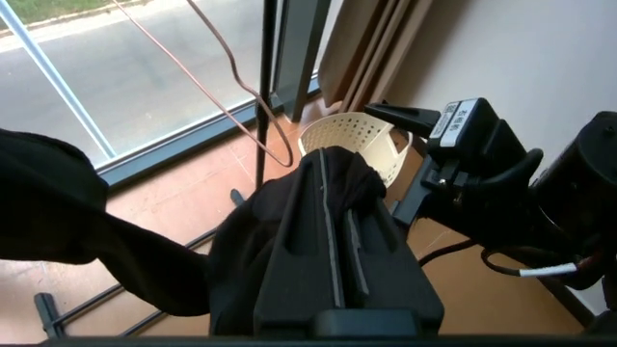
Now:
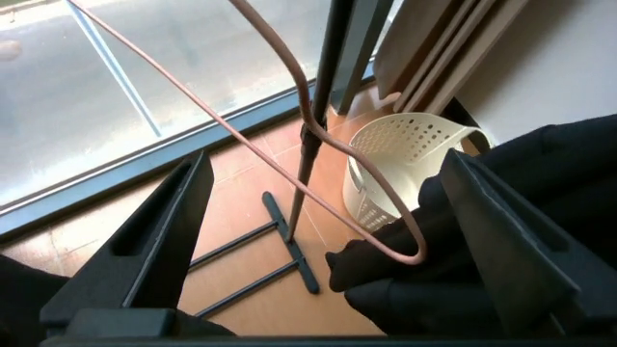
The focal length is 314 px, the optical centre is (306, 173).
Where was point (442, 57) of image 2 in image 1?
[369, 68]
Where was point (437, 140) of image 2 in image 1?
[372, 134]
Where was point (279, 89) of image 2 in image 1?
[239, 103]
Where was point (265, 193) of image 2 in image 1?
[232, 190]
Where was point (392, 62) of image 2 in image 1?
[332, 75]
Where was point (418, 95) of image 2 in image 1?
[356, 101]
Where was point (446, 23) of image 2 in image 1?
[368, 42]
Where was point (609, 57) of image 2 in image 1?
[479, 62]
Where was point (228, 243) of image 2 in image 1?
[202, 236]
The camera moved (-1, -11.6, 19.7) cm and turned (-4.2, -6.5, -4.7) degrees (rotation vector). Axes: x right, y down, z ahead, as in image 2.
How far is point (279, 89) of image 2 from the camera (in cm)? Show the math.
Same point in image 1: (239, 103)
Lens distortion: small
With the camera's turn undone = (239, 103) rotated by (4.2, 6.5, 4.7) degrees = (281, 76)
Shift in y = 76 - 89 = -13 px
Pixels from centre = 76 - 173 = -97 px
Depth = (focal length · move down - pixels from centre · move ahead) / shift = (314 · (-11.6) - (-97) · 19.7) / (-13) = (-3642.4 - (-1910.9)) / (-13) = -1731.5 / (-13) = 133.2 cm
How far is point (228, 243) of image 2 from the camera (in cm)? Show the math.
Same point in image 1: (202, 236)
Lens distortion: small
With the camera's turn undone = (202, 236) rotated by (4.2, 6.5, 4.7) degrees = (237, 204)
Shift in y = 204 - 243 = -39 px
Pixels from centre = 204 - 173 = 31 px
Depth = (focal length · move down - pixels from centre · move ahead) / shift = (314 · (-11.6) - 31 · 19.7) / (-39) = (-3642.4 - 610.7) / (-39) = -4253.1 / (-39) = 109.1 cm
